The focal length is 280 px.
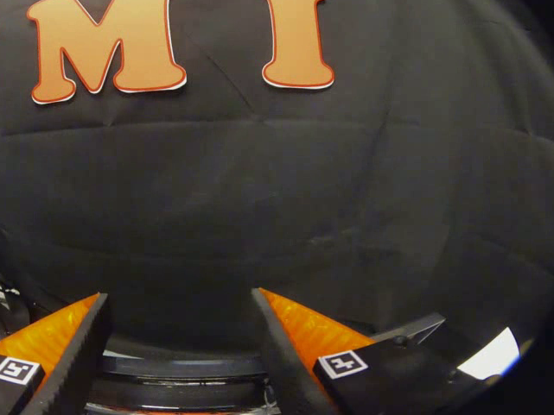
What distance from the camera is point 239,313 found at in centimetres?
86.5

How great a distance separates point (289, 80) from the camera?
1.804 feet

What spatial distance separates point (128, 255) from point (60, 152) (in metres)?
0.376

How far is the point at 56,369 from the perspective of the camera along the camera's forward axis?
0.056 meters

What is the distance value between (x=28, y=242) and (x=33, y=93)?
561mm

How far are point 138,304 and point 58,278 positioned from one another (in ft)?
1.004

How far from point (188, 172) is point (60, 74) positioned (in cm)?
41.0

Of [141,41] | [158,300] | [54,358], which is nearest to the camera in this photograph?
[54,358]

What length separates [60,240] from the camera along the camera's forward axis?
0.631 m

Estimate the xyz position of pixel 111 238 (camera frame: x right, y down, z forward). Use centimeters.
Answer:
(-43.2, 10.6, 64.7)

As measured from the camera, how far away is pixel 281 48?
513 millimetres

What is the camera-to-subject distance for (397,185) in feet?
2.403

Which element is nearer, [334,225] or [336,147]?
[336,147]

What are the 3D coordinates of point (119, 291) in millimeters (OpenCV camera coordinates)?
(-476, 327, 755)

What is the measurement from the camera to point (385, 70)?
0.584 metres

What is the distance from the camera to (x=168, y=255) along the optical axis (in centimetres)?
70.2
